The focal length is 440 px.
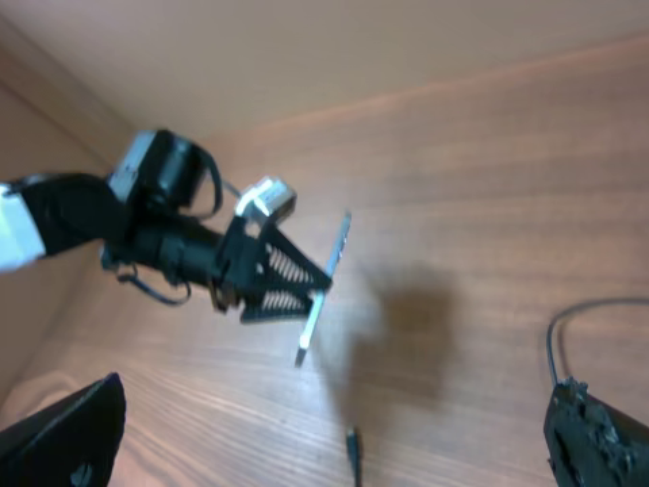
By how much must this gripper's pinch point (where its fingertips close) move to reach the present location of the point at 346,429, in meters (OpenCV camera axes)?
(0.020, 0.152, 0.346)

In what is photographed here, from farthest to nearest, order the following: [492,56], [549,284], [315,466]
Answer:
[492,56] → [315,466] → [549,284]

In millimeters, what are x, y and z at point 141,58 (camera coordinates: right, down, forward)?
(-340, -344, 819)

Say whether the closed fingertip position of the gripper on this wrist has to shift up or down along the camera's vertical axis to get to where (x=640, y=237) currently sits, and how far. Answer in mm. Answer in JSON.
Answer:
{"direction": "up", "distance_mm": 40}

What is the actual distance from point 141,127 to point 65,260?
0.34 m

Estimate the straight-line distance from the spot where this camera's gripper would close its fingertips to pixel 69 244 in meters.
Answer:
0.32

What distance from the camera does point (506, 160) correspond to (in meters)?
0.51

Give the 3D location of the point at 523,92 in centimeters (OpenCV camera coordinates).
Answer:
(25.7, -19.4, 55.3)

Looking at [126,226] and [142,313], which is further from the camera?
[142,313]

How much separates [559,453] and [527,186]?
440 millimetres

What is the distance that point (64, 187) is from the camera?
33.3 centimetres

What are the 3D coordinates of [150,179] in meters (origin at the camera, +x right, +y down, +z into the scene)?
(-0.153, -0.057, 0.392)

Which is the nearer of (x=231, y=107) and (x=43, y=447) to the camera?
(x=43, y=447)

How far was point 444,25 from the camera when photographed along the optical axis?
0.57m

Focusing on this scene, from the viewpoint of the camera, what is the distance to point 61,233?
33.6 cm

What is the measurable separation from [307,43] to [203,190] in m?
0.35

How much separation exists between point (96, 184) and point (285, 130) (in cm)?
50.4

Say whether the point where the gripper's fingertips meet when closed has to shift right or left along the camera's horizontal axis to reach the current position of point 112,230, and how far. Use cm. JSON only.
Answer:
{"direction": "left", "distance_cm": 17.5}

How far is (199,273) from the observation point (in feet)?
1.28

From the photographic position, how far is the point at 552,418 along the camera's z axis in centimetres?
9.2

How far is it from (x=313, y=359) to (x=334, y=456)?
0.11 m

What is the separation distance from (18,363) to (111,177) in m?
0.66

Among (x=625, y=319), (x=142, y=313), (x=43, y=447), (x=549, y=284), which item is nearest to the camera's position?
(x=43, y=447)

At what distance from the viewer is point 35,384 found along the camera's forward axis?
0.81 metres

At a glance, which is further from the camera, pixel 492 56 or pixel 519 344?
pixel 492 56

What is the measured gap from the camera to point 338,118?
0.74 m

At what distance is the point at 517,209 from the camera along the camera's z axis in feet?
1.54
